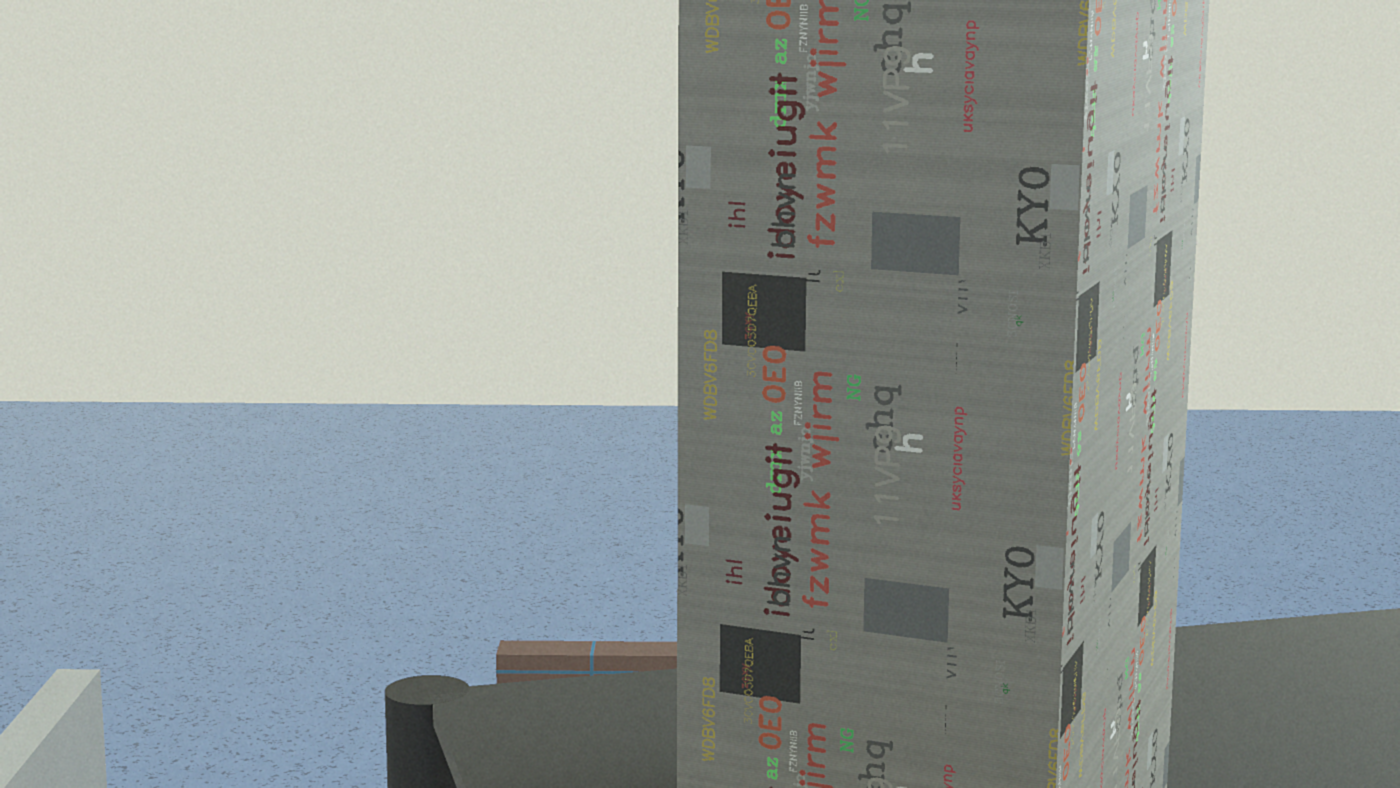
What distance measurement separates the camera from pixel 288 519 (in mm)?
3991

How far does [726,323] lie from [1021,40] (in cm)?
6.6

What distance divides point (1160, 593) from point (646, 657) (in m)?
0.606

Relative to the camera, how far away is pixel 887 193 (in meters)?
0.341

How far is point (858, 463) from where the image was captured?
1.153 ft

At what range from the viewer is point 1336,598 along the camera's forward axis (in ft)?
11.704

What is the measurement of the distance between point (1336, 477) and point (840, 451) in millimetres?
4140

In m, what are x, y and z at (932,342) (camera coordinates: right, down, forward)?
(0.036, -0.008, 0.343)

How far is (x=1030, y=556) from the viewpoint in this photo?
0.344 metres

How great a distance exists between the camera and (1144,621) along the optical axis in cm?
40.8

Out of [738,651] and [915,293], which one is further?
[738,651]

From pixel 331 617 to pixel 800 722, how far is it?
3.159 m

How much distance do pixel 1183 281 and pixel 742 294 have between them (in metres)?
0.104

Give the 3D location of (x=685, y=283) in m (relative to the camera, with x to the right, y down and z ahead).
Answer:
(-0.002, -0.018, 0.357)

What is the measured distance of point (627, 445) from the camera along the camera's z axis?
4534 millimetres

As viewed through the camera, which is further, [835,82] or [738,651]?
[738,651]

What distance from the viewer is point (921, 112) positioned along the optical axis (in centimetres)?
33.6

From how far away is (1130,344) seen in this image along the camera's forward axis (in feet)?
1.225

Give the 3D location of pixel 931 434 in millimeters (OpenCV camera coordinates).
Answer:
(36, 6, 346)
